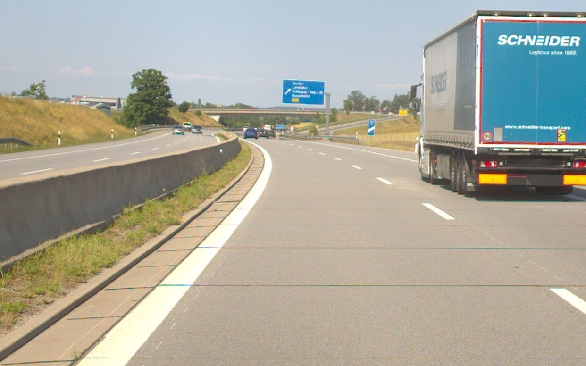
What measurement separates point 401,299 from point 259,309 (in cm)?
144

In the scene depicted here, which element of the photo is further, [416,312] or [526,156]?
[526,156]

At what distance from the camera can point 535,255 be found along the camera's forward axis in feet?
63.7

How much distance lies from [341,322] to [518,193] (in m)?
20.3

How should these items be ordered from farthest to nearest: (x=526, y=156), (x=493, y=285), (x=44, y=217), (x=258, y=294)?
(x=526, y=156) → (x=44, y=217) → (x=493, y=285) → (x=258, y=294)

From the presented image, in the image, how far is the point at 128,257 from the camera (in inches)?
714

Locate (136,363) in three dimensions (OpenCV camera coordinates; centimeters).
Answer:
(-101, 116, 1054)

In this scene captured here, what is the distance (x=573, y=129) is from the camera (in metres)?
32.4

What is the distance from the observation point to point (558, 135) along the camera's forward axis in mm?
32360

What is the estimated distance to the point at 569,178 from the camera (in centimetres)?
3252

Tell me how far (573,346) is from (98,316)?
4138mm

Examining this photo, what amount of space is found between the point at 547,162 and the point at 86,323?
68.6 ft

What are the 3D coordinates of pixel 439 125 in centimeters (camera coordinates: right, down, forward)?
(420, -165, 4619)

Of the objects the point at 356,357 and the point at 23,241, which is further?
the point at 23,241

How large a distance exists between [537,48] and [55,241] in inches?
652

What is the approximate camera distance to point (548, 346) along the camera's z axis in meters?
11.3

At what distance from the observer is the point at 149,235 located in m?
21.4

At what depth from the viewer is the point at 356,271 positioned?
17.2 metres

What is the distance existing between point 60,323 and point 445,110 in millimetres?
32436

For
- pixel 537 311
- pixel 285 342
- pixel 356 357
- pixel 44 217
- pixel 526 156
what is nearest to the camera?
pixel 356 357

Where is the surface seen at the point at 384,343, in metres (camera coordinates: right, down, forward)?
(0.65, 1.13, 11.51)

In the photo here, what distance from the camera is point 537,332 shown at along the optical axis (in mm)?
12136

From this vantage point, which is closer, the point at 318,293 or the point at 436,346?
the point at 436,346
